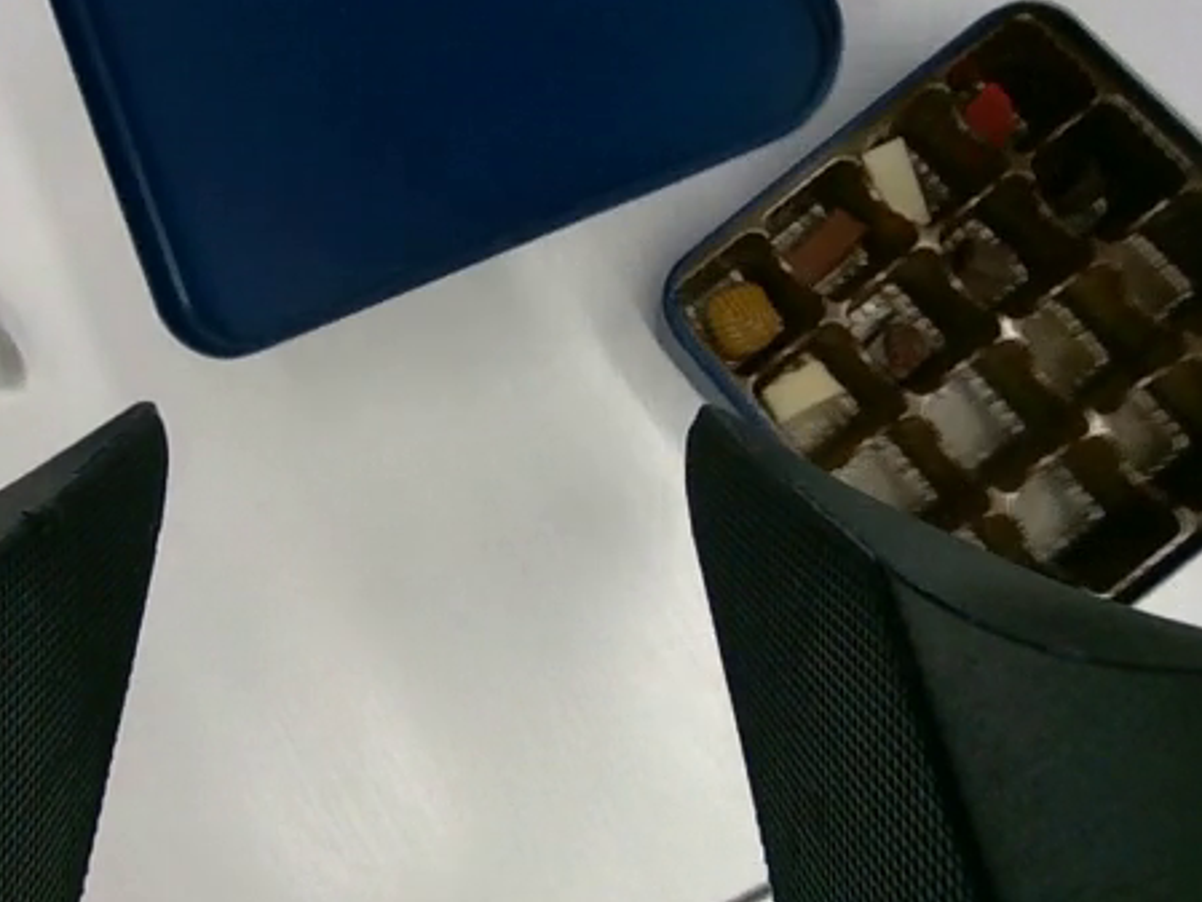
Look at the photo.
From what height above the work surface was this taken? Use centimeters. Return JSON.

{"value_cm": 43.4}

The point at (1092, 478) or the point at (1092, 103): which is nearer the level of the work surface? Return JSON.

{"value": "point at (1092, 478)"}

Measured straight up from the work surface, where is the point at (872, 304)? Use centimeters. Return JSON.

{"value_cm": 1.6}

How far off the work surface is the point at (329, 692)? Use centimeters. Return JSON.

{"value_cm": 0.0}

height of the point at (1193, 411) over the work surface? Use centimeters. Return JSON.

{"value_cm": 2.4}

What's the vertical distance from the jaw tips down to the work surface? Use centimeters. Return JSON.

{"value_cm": 28.6}

